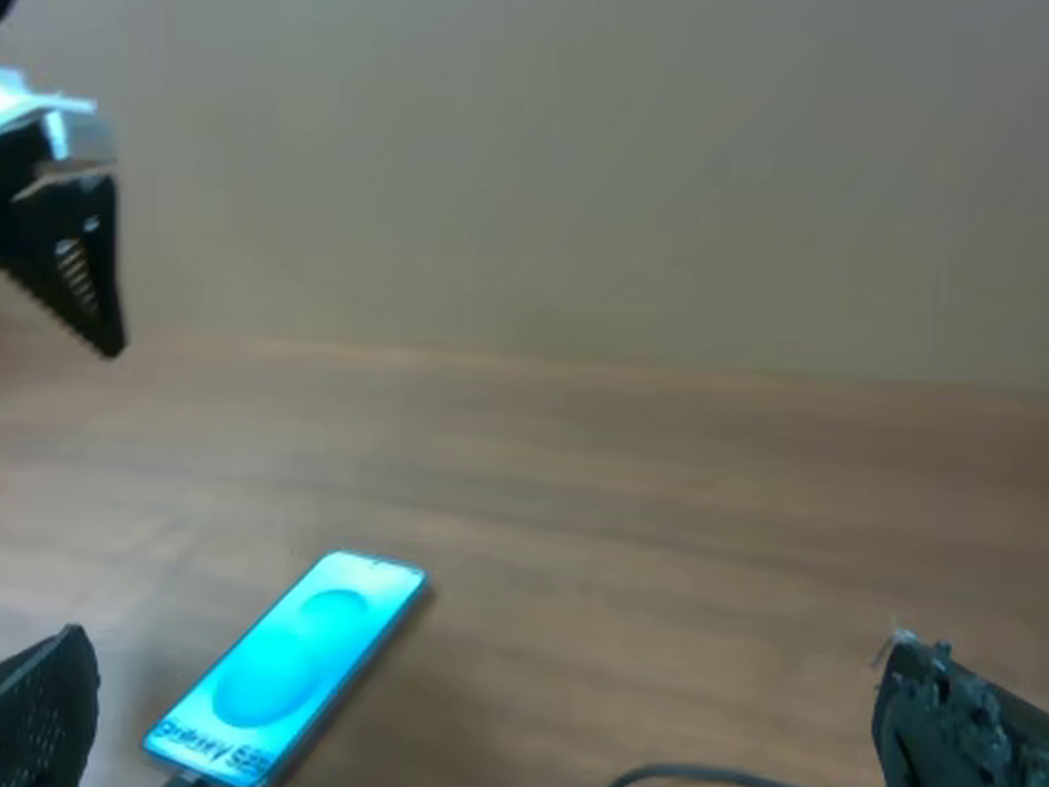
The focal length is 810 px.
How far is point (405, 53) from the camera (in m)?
0.63
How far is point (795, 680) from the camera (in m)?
0.36
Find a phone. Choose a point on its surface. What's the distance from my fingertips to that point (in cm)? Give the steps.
Where the fingertips would meet: at (487, 680), depth ~ 9.5 cm
Phone: at (243, 720), depth ~ 35.6 cm
Ahead = object depth - fingertip depth = 35.6 - 9.5 = 26.1 cm
Right of the fingertips ~ -10.8 cm
Down from the fingertips ~ 11.4 cm
Total distance = sqrt(ahead**2 + right**2 + down**2) = sqrt(26.1**2 + (-10.8)**2 + 11.4**2) = 30.5 cm
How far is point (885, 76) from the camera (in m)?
0.51
